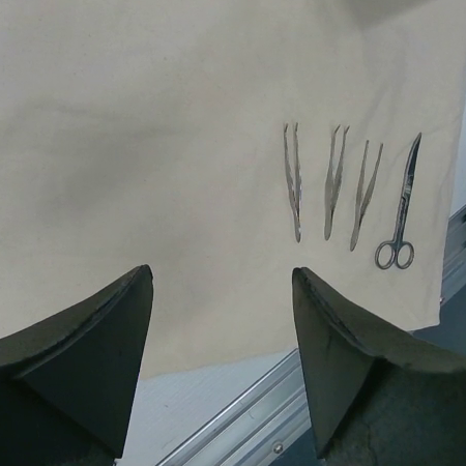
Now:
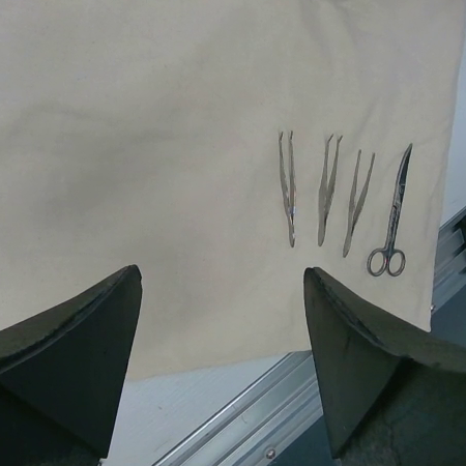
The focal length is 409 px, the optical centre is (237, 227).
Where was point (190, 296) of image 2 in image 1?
[194, 294]
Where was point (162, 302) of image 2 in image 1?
[166, 301]
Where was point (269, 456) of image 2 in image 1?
[277, 450]
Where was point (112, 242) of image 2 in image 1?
[114, 241]
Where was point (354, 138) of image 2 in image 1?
[361, 128]
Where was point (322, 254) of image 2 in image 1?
[329, 248]
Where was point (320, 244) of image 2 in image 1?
[327, 238]
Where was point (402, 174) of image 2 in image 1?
[411, 164]
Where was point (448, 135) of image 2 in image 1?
[459, 122]
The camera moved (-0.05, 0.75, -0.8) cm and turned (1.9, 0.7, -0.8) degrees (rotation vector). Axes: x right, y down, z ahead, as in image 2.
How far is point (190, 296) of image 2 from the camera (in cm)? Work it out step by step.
In image 1: (194, 294)
Lens distortion: small
Without the rotation = (194, 294) rotated by (-1.9, -0.7, 0.8) degrees = (188, 307)
Parallax in y = 307 - 296 = 11 px
Pixels from centre = 307 - 227 = 80 px
Depth = (focal length * move down - pixels from centre * move ahead) / parallax = (409 * 0.75 - 80 * (-0.8)) / 11 = (306.75 - (-64)) / 11 = 370.75 / 11 = 33.7 cm
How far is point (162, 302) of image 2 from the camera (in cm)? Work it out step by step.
In image 1: (166, 301)
Lens distortion: small
Without the rotation = (166, 301) rotated by (-1.9, -0.7, 0.8) degrees = (159, 314)
Parallax in y = 314 - 302 = 12 px
Pixels from centre = 314 - 227 = 87 px
Depth = (focal length * move down - pixels from centre * move ahead) / parallax = (409 * 0.75 - 87 * (-0.8)) / 12 = (306.75 - (-69.6)) / 12 = 376.35 / 12 = 31.4 cm
